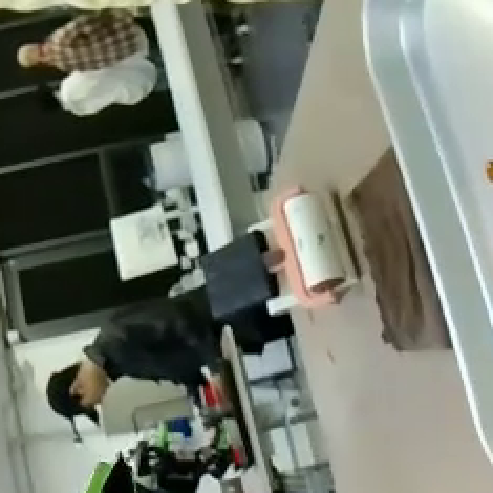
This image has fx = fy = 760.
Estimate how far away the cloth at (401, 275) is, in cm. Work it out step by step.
Real span ≈ 16.5 cm
Opposite edges: (375, 166), (419, 349)
Span in pixels = √((419 − 375)² + (349 − 166)²) = 188 px
Depth = focal length × real span / span in pixels = 760 × 16.5 / 188 = 66.7 cm
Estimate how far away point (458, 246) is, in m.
0.51
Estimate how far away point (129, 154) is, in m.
6.82
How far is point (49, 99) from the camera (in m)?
6.85
